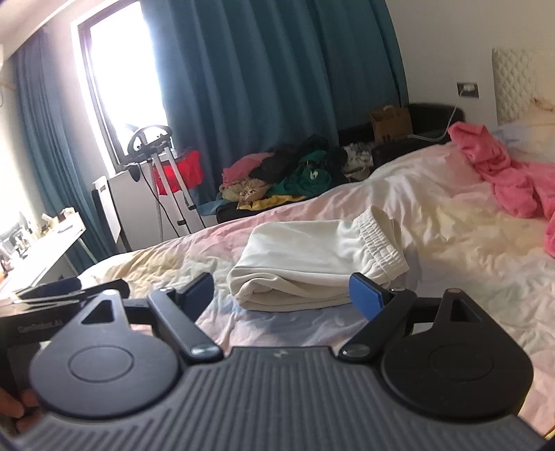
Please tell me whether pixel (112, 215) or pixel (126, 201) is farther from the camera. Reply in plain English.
Comparing pixel (126, 201) and pixel (112, 215), the more distant object is pixel (126, 201).
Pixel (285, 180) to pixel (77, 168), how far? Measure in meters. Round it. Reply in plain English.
From pixel (285, 180) to pixel (77, 168) it is 1.7 meters.
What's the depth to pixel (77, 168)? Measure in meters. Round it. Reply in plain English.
In camera coordinates, pixel (77, 168) has a depth of 1.6 meters.
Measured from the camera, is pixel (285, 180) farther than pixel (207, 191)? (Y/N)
N.
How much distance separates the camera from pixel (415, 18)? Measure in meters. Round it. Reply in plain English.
Measured from the camera, pixel (415, 18) is 1.2 meters away.
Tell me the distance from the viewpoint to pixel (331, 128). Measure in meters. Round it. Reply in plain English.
From the viewpoint of this photo, pixel (331, 128) is 1.7 meters away.
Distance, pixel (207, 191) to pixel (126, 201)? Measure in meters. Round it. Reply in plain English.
Between pixel (207, 191) and pixel (126, 201), the distance is 0.7 meters.
